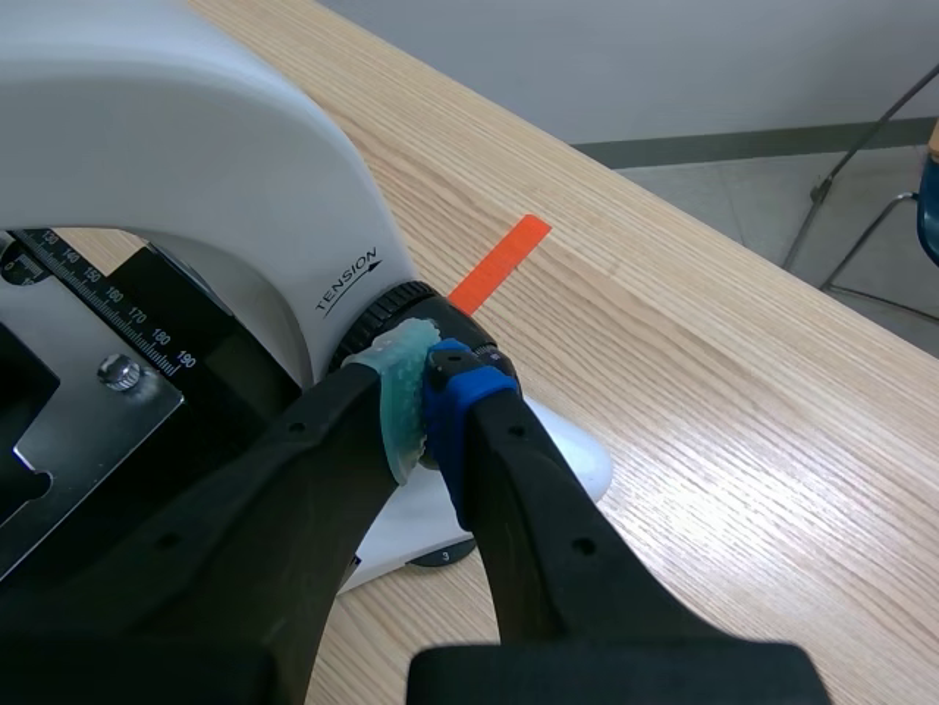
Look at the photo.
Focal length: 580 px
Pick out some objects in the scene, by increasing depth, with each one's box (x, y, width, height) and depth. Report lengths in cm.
white microscope: [0, 0, 502, 589]; 14.2 cm
orange tape strip: [449, 214, 103, 100]; 39.8 cm
blue chair: [782, 65, 157, 207]; 143.1 cm

